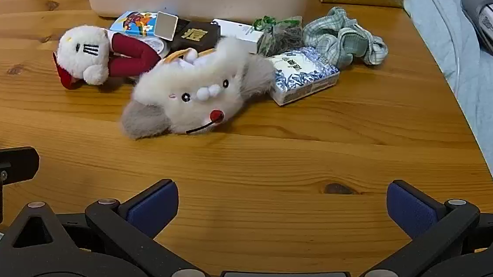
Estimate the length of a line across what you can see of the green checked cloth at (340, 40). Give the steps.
True size: about 7.5 cm
Edges: (315, 20), (373, 65)
Apparent size = sqrt((373 - 315)^2 + (65 - 20)^2) = 73 px
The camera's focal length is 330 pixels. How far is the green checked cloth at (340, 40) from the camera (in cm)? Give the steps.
Depth = focal length * true size / apparent size = 330 * 7.5 / 73 = 33.9 cm
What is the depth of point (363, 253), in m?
0.187
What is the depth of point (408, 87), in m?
0.320
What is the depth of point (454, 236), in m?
0.070
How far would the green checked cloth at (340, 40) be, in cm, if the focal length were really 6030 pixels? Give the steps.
Depth = focal length * true size / apparent size = 6030 * 7.5 / 73 = 619.5 cm
